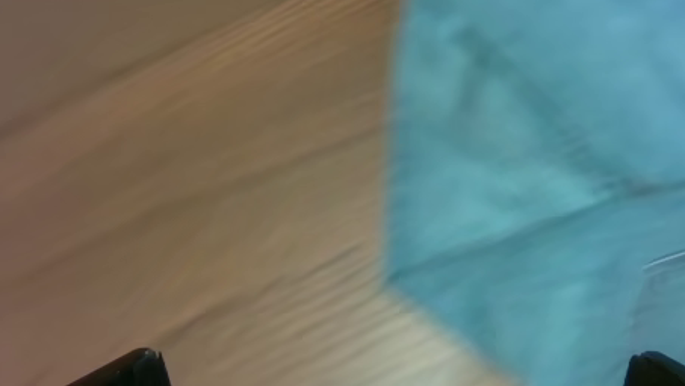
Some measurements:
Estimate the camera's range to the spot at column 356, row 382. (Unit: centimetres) 32.8 cm.
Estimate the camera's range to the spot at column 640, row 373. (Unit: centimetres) 8.4 cm.
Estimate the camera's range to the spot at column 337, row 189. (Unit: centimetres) 38.1 cm.
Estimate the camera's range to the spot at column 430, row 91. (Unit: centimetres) 38.5 cm.
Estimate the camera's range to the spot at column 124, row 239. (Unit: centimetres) 42.8 cm.
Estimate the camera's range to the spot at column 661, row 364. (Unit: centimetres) 7.8 cm.
